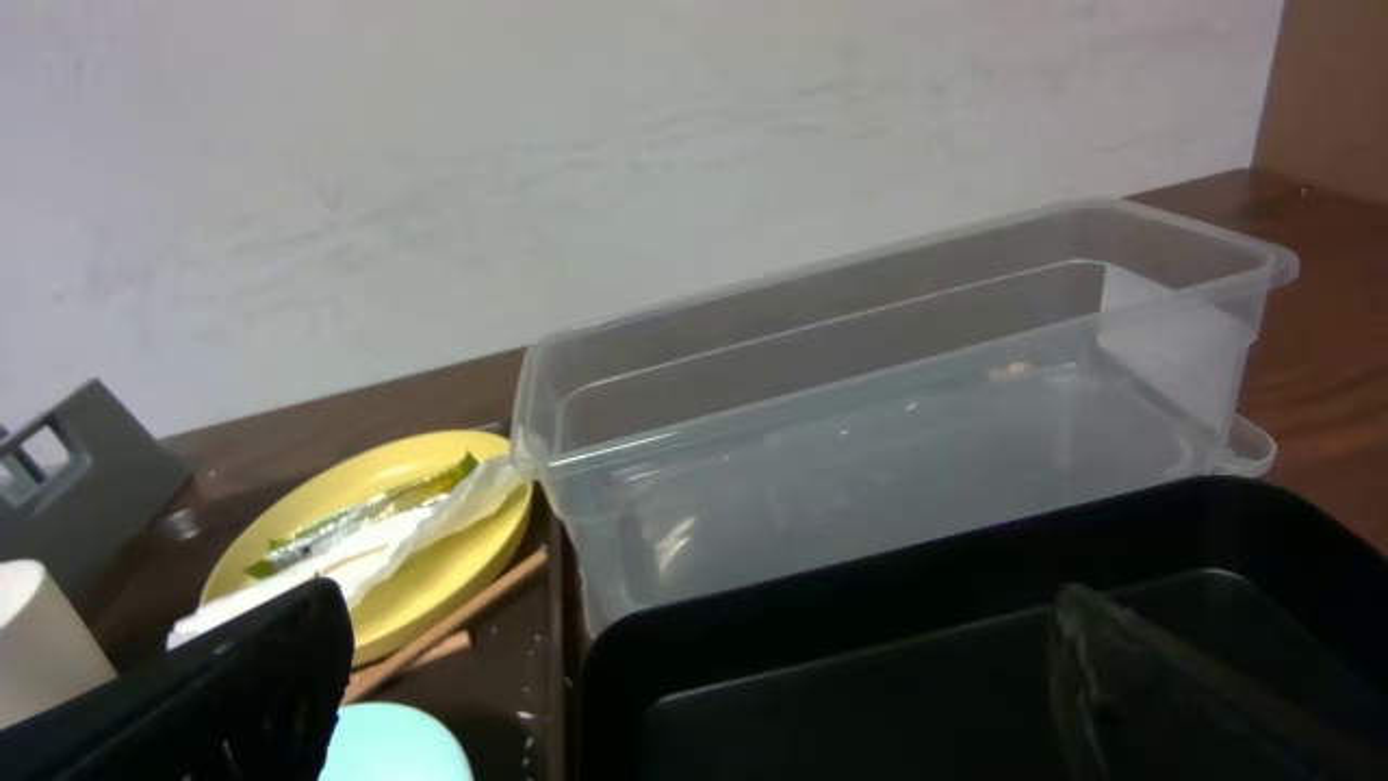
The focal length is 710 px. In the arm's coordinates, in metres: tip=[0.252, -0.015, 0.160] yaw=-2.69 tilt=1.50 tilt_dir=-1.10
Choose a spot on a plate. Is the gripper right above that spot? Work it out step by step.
Plate: pixel (445, 573)
Where the gripper would land: below the picture
Gap right in the picture ≈ -0.172 m
Gap up in the picture ≈ 0.205 m
Picture right, in the arm's axes = (cos(yaw), sin(yaw)) = (cos(-2.69), sin(-2.69)) = (-0.900, -0.436)
Picture up, in the arm's axes = (-sin(yaw), cos(yaw)) = (0.436, -0.900)
Move = gap right * picture right + gap up * picture up = -0.172 * (-0.900, -0.436) + 0.205 * (0.436, -0.900) = (0.244, -0.110) m
Target = tip + move = (0.252, -0.015) + (0.244, -0.110) = (0.496, -0.125) m
Distance to move = sqrt(0.244^2 + (-0.110)^2) = 0.268 m
Lined up (within 0.02 m)? 0.268 >= 0.02, so no
